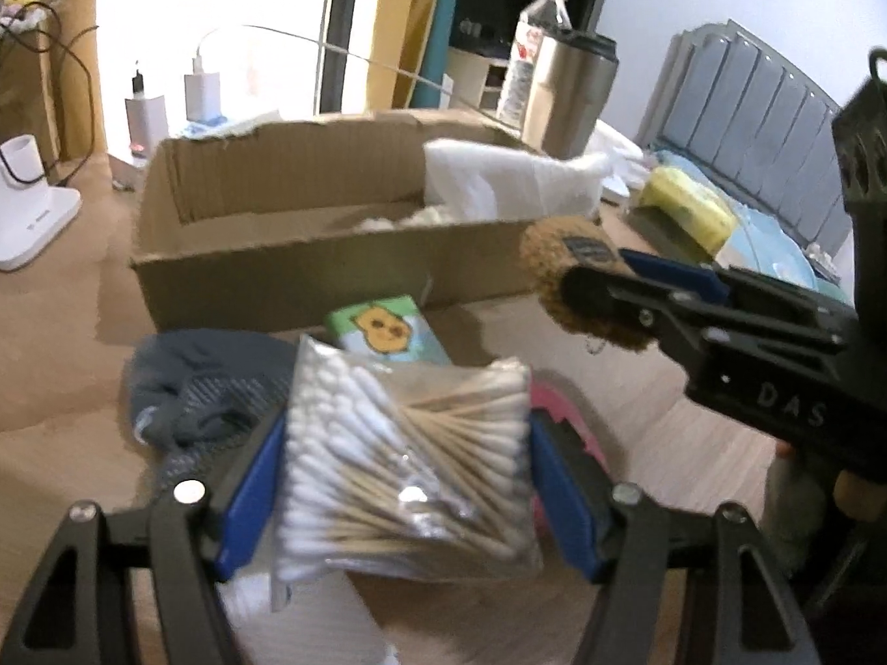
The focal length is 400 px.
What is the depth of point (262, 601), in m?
0.11
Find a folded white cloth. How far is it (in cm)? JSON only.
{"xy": [317, 641], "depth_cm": 10.1}
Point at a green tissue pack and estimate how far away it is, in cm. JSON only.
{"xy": [389, 336], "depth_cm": 18.6}
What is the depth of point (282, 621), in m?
0.10
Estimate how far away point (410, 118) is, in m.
0.27
